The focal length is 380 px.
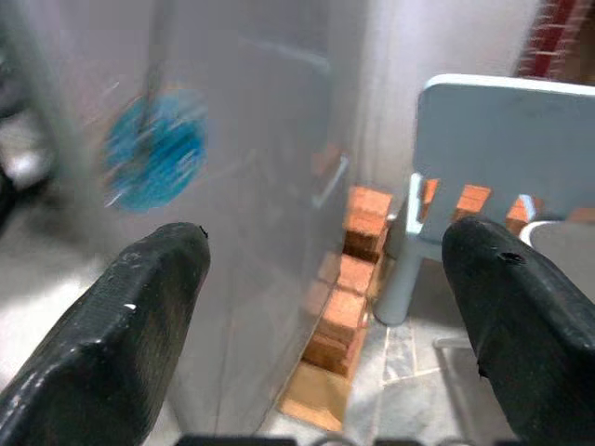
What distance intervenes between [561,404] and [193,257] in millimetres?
77

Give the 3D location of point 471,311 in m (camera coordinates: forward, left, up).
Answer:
(0.086, -0.040, -0.020)

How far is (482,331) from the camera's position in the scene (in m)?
0.081

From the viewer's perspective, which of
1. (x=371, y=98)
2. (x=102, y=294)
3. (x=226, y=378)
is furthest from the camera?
(x=371, y=98)

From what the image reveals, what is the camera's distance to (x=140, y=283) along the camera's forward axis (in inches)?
2.61

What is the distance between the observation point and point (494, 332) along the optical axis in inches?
3.02

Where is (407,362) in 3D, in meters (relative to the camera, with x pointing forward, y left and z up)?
(0.902, -0.260, -0.332)

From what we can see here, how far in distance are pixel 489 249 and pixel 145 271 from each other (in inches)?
2.79

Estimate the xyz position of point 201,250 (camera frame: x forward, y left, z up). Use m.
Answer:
(0.097, 0.025, -0.007)

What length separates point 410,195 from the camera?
0.824 m

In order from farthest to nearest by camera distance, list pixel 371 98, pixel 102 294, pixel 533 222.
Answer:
pixel 371 98 > pixel 533 222 > pixel 102 294

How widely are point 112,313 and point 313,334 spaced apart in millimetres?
777

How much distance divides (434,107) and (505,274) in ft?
1.914

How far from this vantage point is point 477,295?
8.4 cm

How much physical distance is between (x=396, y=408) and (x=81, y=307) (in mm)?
890

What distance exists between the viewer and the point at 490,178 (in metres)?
0.653

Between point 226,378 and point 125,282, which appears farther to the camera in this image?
point 226,378

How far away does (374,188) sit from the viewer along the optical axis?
1.120 m

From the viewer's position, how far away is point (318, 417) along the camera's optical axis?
30.73 inches

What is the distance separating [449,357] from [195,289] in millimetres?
957

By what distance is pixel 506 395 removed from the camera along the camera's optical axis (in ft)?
0.239

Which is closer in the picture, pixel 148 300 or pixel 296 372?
pixel 148 300
